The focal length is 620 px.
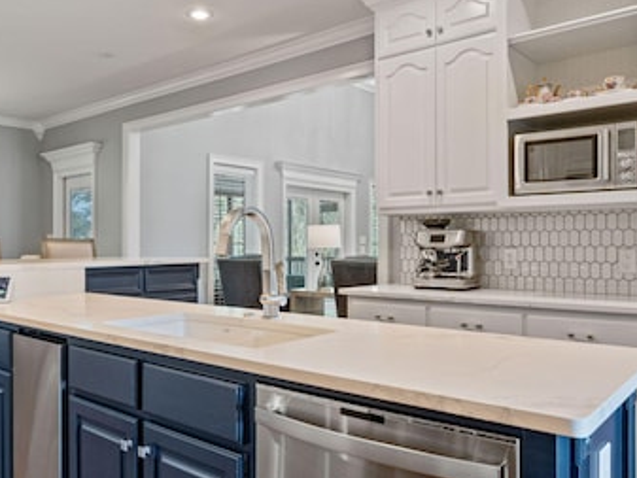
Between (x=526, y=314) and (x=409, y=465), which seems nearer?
(x=409, y=465)

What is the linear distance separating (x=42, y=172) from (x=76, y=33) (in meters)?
3.39

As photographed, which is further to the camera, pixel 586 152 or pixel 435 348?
pixel 586 152

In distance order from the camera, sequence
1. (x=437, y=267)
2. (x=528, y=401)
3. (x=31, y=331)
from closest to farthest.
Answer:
(x=528, y=401), (x=31, y=331), (x=437, y=267)

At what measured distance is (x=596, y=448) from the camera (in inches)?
47.0

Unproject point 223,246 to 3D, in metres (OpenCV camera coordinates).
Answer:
(-0.30, 0.02, 1.90)

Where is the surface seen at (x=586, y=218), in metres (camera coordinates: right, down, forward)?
(1.36, -0.11, 3.27)

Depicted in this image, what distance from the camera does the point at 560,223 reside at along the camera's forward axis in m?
3.35

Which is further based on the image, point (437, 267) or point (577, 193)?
point (437, 267)

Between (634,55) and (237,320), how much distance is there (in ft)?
7.92

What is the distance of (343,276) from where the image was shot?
525 centimetres

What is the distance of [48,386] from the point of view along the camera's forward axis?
205cm

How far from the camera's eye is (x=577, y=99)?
293 centimetres

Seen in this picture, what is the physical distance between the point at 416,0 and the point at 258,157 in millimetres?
4083

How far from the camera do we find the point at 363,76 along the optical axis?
424 centimetres

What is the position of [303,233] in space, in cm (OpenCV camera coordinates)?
(-22, -7, 817)

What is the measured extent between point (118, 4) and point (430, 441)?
3.54 metres

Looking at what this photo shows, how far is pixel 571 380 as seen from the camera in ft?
4.23

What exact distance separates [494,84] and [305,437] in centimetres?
240

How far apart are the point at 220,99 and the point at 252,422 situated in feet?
13.5

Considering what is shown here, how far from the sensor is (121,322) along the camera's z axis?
2122mm

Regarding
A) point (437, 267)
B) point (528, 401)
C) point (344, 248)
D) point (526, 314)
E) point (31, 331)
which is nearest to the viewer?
point (528, 401)

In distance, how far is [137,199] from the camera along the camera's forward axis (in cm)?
603
